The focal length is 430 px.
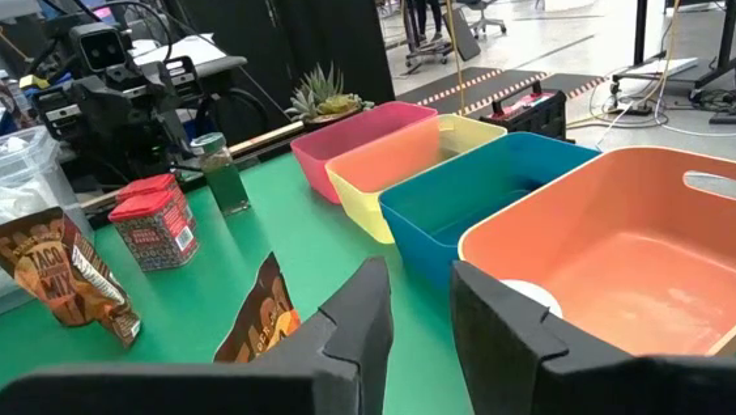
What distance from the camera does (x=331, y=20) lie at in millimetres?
1944

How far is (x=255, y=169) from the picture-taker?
74.6 cm

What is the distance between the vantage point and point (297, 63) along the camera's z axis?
6.444ft

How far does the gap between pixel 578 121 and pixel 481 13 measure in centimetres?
261.3

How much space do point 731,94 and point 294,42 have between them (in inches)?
103.09

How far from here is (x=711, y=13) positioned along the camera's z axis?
3.653 m

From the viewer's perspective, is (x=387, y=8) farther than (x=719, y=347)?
Yes

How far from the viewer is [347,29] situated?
78.38 inches

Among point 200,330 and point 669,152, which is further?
point 200,330

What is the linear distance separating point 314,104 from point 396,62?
4185mm

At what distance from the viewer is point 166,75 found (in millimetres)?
533

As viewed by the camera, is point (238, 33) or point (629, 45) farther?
point (629, 45)

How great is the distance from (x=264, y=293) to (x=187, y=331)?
222mm

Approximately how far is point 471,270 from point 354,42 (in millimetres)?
2098

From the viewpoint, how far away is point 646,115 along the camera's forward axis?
8.331 feet

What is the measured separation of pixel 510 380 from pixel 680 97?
333.5cm

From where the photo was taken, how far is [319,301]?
393 mm

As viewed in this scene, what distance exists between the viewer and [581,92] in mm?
3006

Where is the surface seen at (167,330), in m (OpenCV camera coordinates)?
(-0.191, 0.117, 0.409)

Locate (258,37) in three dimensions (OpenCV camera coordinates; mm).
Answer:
(-477, -741, 1845)

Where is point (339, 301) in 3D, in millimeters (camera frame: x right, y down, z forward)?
(-5, 17, 78)

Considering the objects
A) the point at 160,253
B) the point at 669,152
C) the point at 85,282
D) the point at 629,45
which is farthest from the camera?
the point at 629,45

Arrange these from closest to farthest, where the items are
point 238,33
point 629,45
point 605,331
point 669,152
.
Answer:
point 605,331 < point 669,152 < point 238,33 < point 629,45
